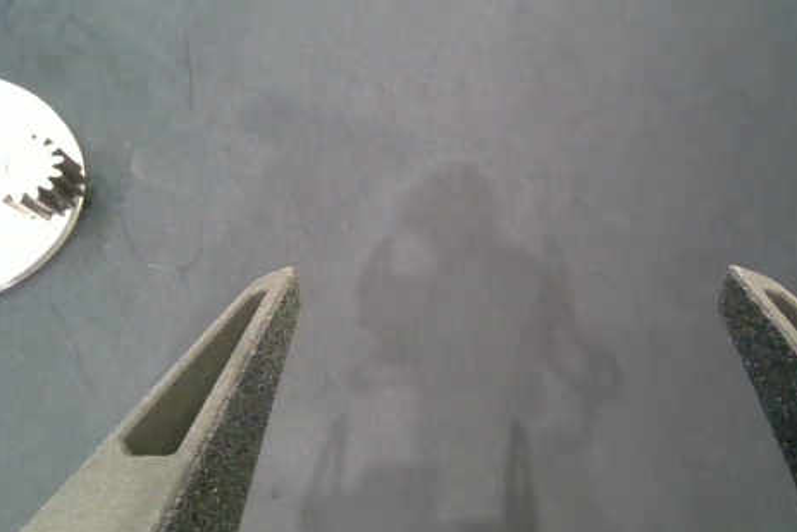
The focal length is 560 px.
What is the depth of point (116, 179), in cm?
33.0
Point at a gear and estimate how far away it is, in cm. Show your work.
Location: (31, 178)
Edge pixels: (14, 207), (47, 140)
Size in the image = √((47 − 14)² + (207 − 140)²) = 75 px
True size ≈ 4.0 cm
Distance = focal length × true size ÷ size in the image = 560 × 4.0 ÷ 75 = 29.9 cm
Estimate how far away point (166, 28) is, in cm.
35.6
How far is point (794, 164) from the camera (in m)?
0.40
